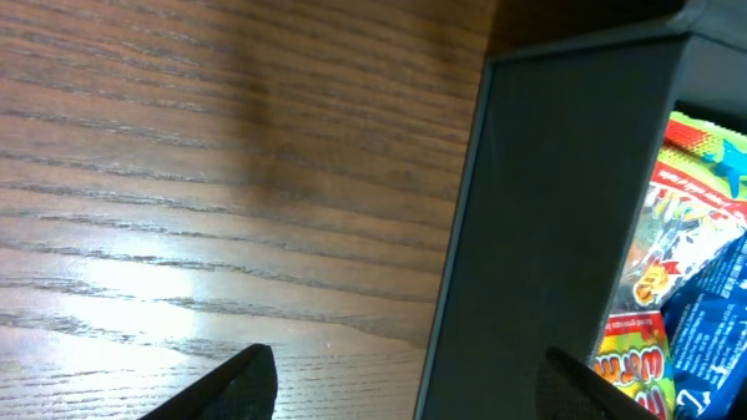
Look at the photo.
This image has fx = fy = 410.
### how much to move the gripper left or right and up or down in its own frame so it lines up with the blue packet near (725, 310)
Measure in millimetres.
right 161 mm / down 56 mm

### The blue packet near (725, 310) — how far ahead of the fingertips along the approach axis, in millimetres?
91 mm

